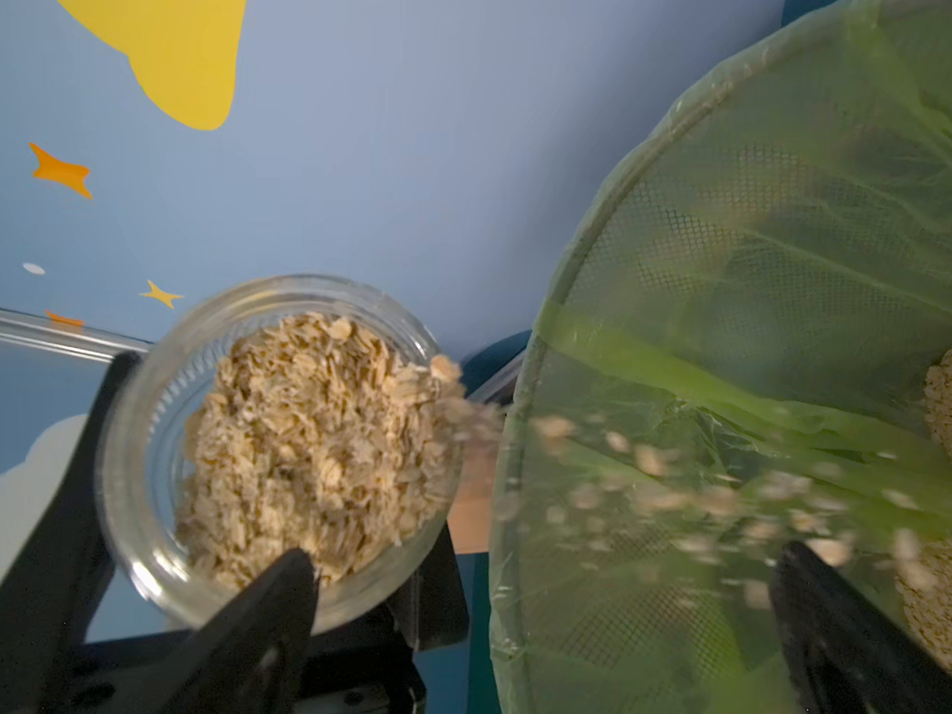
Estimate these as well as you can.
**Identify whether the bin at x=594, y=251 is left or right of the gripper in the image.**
Right

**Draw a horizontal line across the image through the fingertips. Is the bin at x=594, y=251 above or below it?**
Above

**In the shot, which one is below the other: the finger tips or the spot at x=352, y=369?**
The finger tips

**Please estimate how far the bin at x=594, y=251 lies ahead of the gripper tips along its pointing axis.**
6.4 in

